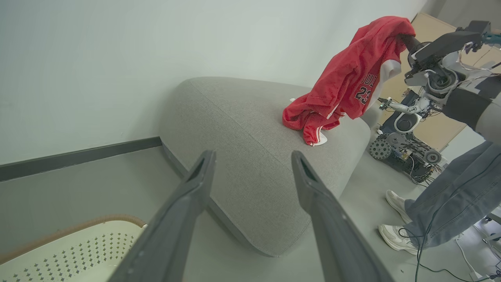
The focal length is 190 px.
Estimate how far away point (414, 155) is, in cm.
156.3
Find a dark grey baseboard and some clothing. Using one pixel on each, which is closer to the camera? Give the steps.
Dark grey baseboard: at (60, 159), depth ≈ 49.6 cm
Clothing: at (346, 89), depth ≈ 41.5 cm
Comparison: 41.5 < 49.6
Closer: clothing
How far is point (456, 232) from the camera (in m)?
0.665
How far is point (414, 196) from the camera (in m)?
1.366
